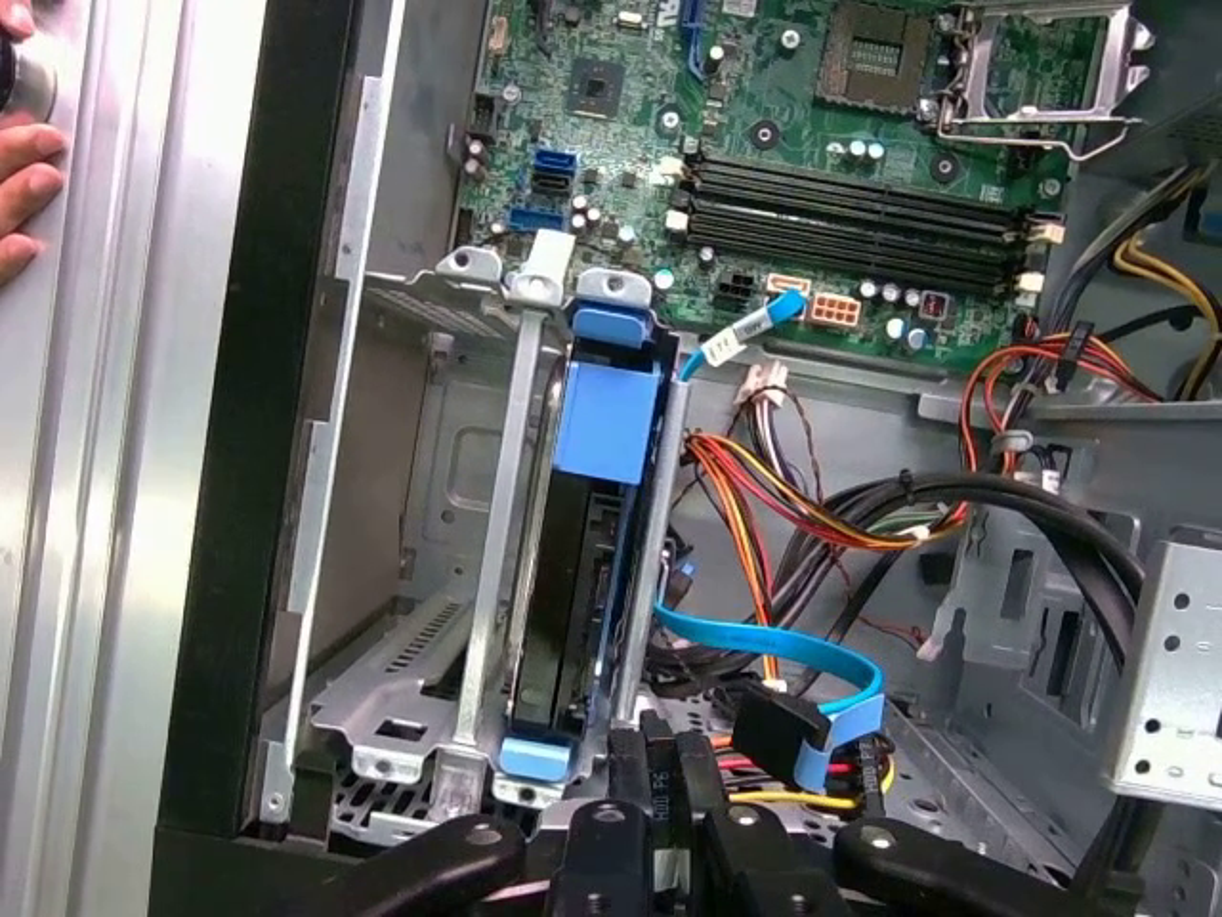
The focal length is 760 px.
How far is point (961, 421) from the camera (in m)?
0.304
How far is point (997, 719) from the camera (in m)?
0.294
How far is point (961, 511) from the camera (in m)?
0.285
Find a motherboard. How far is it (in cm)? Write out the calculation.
Pixel: (739, 151)
Opposite edges: (469, 121), (1059, 202)
Apparent span = sqrt((1059 - 469)**2 + (202 - 121)**2) = 596 px
True span ~ 24.5 cm
Depth = focal length * true span / apparent span = 760 * 24.5 / 596 = 31.2 cm
